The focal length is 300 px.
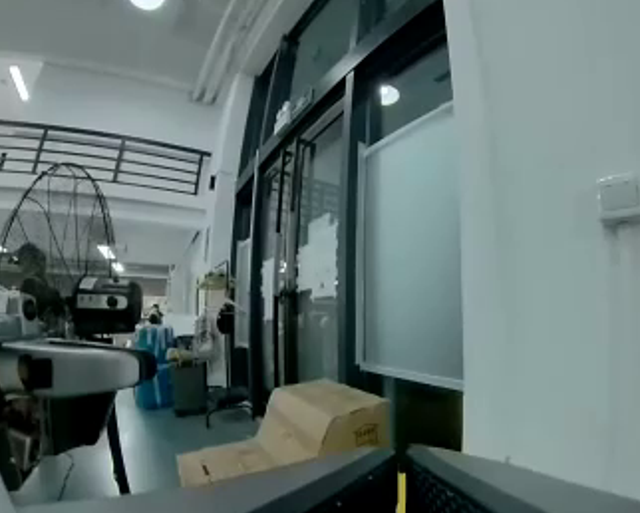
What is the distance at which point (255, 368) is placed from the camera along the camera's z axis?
9.881 ft

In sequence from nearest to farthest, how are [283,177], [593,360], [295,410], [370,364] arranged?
[593,360], [295,410], [370,364], [283,177]

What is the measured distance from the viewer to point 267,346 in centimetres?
283.7

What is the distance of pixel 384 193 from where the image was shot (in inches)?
61.32

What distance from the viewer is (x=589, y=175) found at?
1.423 ft

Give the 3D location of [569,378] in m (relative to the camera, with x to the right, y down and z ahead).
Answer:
(0.459, 0.222, 0.404)

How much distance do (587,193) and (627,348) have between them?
12.15 inches

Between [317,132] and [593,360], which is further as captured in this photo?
[317,132]

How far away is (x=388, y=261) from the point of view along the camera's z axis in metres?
1.46

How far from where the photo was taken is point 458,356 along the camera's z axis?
1.02m

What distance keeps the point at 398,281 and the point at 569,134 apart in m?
0.99

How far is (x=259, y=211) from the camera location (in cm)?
327.1

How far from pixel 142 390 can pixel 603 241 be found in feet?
13.85

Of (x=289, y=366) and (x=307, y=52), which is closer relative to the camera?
(x=289, y=366)

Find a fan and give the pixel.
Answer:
[60,229]

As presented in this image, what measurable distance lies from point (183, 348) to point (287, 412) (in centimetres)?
286.7

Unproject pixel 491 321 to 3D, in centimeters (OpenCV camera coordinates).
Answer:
(36.7, 13.4, 56.6)

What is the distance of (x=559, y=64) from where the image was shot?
1.644 ft
